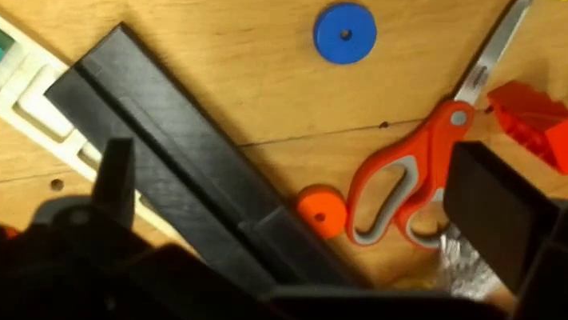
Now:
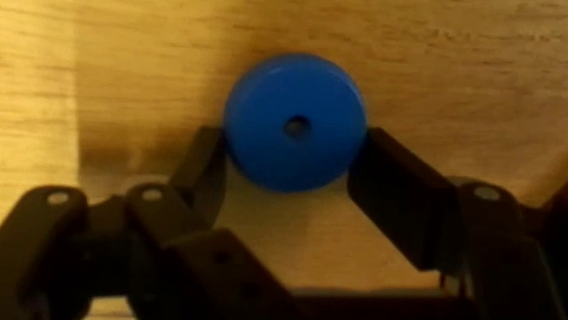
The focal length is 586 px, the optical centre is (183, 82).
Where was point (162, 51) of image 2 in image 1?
[290, 12]
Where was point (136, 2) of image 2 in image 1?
out of view
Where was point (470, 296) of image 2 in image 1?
on the gripper
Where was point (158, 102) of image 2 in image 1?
[292, 35]
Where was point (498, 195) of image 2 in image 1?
on the gripper
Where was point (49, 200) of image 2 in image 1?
on the gripper
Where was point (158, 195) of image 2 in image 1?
on the gripper
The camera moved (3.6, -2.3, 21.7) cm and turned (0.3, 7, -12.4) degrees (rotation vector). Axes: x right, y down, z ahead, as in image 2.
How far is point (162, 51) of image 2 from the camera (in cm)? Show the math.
Match in image 1: (290, 12)
Lens distortion: small
Without the rotation = (290, 12) rotated by (-0.3, -7, 12.4) degrees = (230, 33)
Disparity in x = 230 - 162 = 68 px
Pixels from centre = 230 - 183 = 47 px
Depth = (focal length * move right - pixels from centre * move ahead) / disparity = (586 * 3.6 - 47 * 21.7) / 68 = (2109.6 - 1019.9) / 68 = 1089.7 / 68 = 16.0 cm
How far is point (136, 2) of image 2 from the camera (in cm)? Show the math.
Match in image 1: out of view, so can't triangulate
Estimated depth: about 15.4 cm
